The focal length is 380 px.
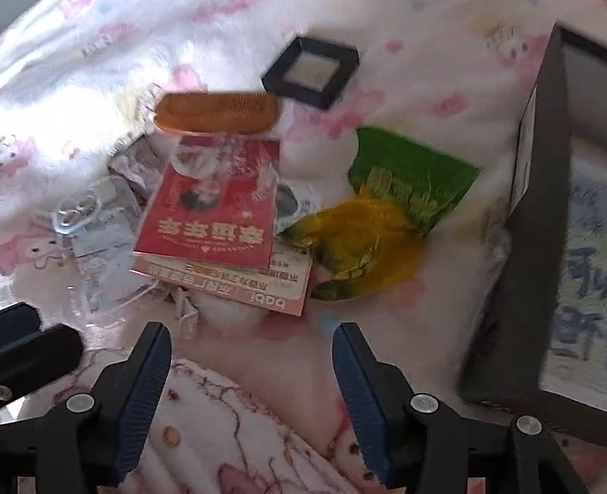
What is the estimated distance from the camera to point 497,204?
24.8cm

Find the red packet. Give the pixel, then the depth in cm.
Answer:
(216,205), 25.8 cm

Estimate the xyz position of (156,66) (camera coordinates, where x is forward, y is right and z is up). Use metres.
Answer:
(0.333, -0.146, 0.184)

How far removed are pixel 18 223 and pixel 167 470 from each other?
0.29 m

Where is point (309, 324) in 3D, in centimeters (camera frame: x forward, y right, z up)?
(23.5, 0.4, -4.8)

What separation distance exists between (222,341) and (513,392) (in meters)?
0.17

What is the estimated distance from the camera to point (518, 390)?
0.437 feet

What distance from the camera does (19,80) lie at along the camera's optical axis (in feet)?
1.21

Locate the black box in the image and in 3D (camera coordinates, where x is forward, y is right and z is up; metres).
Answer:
(539, 205), at (0.177, 0.130, 0.020)

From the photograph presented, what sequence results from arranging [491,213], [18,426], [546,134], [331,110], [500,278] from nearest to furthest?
[18,426] → [546,134] → [500,278] → [491,213] → [331,110]

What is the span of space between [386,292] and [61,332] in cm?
18.9

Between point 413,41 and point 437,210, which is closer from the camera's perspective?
point 437,210

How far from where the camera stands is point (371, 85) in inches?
11.87

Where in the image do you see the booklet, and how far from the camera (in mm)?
(249, 281), 226 mm

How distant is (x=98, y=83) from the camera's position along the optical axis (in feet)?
1.09

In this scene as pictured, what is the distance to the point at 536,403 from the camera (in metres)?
0.13

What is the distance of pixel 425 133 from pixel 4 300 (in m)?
0.35

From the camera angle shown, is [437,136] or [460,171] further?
[437,136]

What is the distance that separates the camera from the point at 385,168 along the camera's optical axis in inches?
10.55

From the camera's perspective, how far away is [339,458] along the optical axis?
20.1 cm
